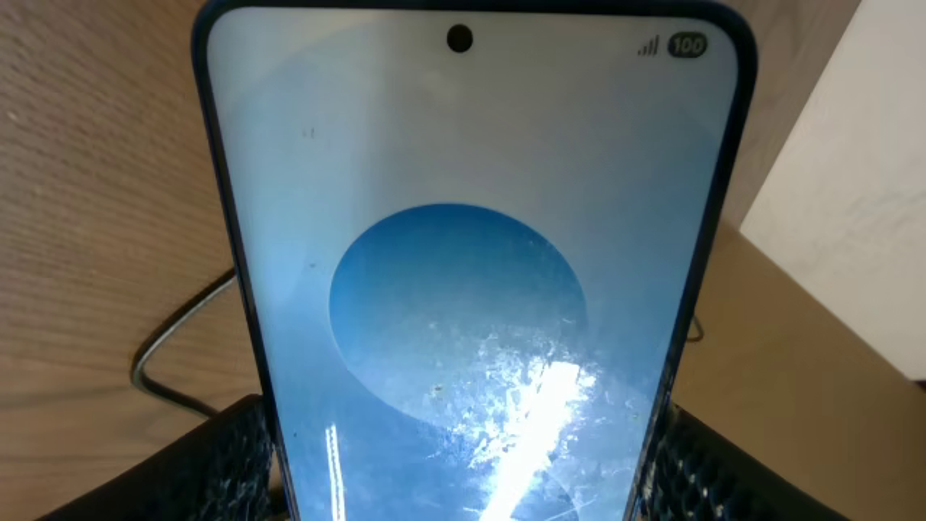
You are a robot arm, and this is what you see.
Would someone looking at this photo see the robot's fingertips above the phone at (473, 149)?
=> No.
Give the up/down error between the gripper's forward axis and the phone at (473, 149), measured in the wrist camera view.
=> Shift 58 mm up to line up.
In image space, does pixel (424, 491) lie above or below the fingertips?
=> Pixel (424, 491) appears below the fingertips in the picture.
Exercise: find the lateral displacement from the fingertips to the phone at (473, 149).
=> 2 mm to the right, approximately.
